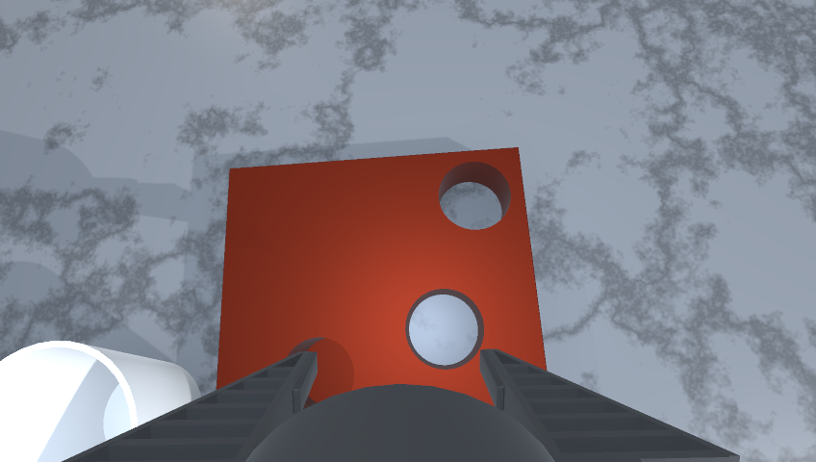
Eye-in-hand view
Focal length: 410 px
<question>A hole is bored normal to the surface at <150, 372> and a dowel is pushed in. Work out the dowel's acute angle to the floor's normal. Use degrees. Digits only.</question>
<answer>80</answer>
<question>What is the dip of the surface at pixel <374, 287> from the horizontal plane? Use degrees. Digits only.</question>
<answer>0</answer>
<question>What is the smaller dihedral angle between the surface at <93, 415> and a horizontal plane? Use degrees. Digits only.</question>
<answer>79</answer>
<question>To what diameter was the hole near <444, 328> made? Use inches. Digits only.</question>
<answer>1.7</answer>
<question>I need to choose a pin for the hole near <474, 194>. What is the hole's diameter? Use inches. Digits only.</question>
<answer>1.7</answer>
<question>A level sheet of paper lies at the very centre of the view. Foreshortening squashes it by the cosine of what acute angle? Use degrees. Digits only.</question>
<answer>15</answer>
